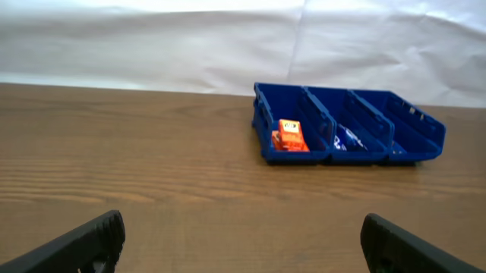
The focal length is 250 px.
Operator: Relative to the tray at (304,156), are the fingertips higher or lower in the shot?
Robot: In the shot, the fingertips appear lower than the tray at (304,156).
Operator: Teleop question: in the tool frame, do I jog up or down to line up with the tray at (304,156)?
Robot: In the gripper frame, pointing straight at the tray at (304,156) requires the gripper to move down.
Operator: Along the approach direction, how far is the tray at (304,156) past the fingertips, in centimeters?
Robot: 26 cm or so.
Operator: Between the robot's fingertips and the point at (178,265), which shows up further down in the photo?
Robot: The point at (178,265) is further down in the photo.
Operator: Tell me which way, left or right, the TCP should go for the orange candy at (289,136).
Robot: Pretty sure it's right.
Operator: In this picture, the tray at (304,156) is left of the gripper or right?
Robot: Right.
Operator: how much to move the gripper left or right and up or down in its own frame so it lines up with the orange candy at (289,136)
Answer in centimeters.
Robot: The gripper should go 6 cm right and 10 cm down.
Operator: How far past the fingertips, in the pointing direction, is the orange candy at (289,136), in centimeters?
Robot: About 29 cm, forward only.
